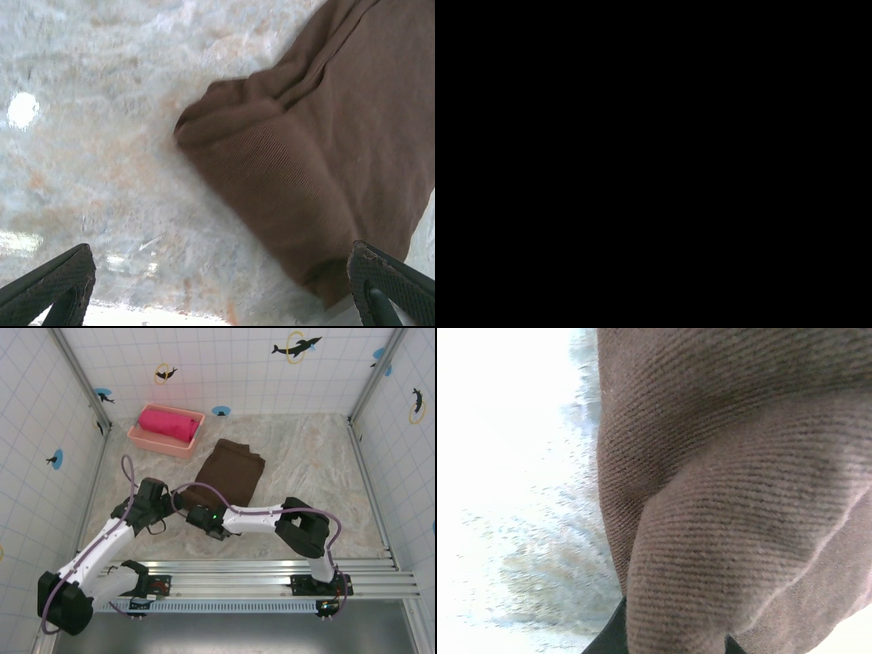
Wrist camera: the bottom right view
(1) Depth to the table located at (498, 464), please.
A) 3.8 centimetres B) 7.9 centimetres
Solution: B)
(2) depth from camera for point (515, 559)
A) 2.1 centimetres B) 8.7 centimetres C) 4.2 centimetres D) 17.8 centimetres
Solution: B)
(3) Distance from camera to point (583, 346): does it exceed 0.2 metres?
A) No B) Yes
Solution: A)
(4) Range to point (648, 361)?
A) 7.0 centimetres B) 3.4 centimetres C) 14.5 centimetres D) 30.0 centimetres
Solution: A)
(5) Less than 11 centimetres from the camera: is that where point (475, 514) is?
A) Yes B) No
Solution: A)
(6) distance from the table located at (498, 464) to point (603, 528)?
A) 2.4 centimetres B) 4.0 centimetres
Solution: B)
